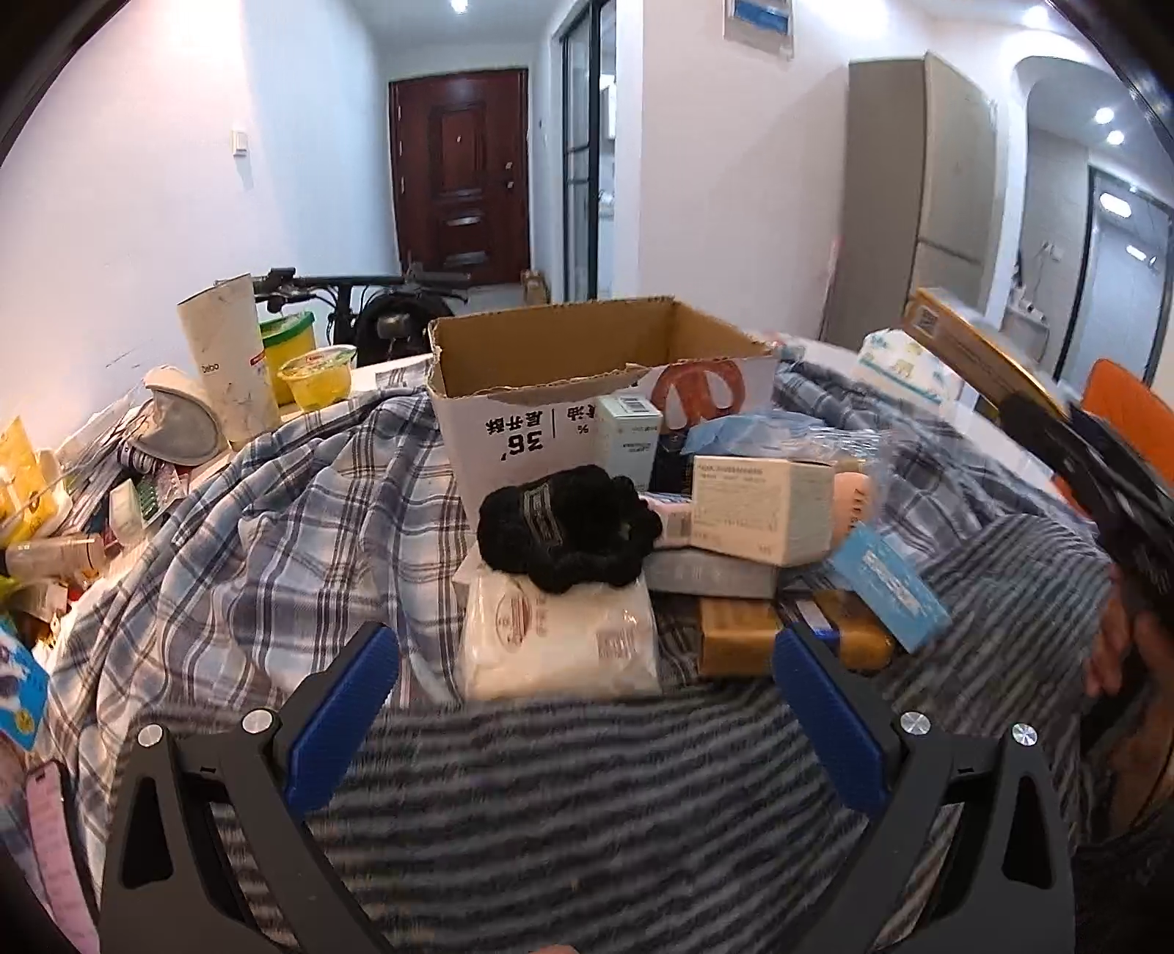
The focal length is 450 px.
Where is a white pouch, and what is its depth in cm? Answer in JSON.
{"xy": [560, 643], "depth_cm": 16.0}
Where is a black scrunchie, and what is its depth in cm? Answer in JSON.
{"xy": [564, 529], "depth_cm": 17.9}
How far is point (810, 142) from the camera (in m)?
1.17
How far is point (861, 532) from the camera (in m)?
0.16
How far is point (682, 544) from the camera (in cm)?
18.7
